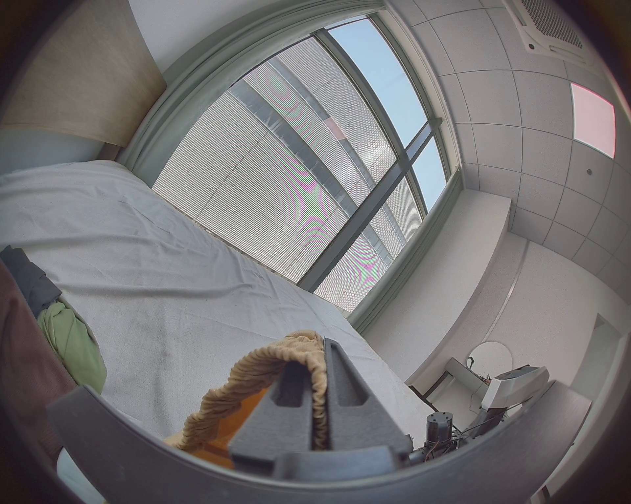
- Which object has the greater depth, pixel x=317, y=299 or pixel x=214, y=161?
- Between pixel x=317, y=299 and pixel x=214, y=161, the greater distance from the camera belongs to pixel x=317, y=299.
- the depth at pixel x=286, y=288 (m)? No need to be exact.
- The image puts pixel x=286, y=288 at a depth of 1.07 m.
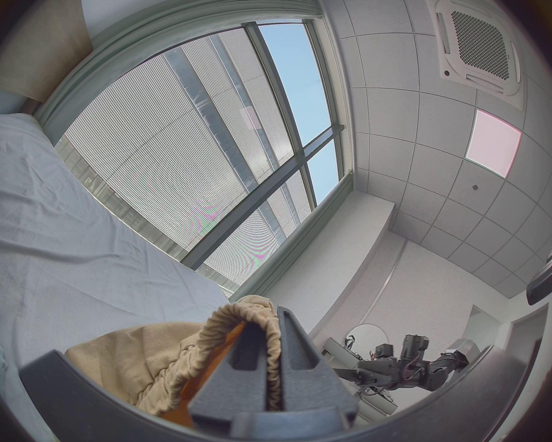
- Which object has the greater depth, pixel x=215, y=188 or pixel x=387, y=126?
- Between pixel x=215, y=188 and pixel x=387, y=126, the greater distance from the camera belongs to pixel x=387, y=126.
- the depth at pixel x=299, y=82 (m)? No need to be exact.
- The image puts pixel x=299, y=82 at a depth of 1.41 m.
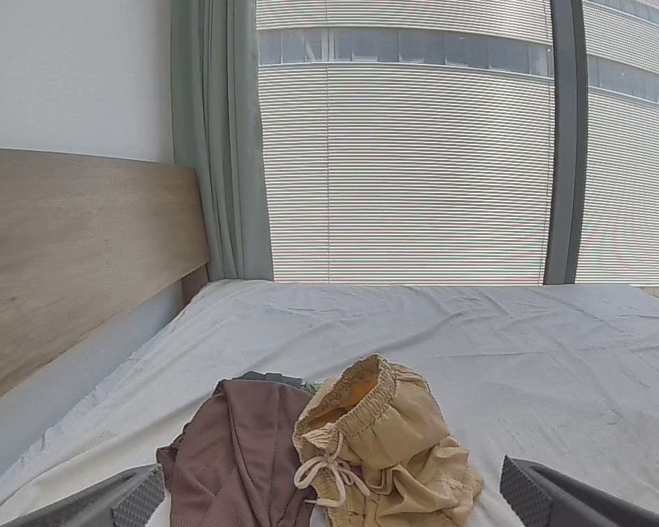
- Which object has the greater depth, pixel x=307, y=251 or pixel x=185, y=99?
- Between pixel x=307, y=251 and pixel x=185, y=99, the greater distance from the camera belongs to pixel x=307, y=251.
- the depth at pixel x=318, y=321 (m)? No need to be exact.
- The image puts pixel x=318, y=321 at a depth of 1.05 m.
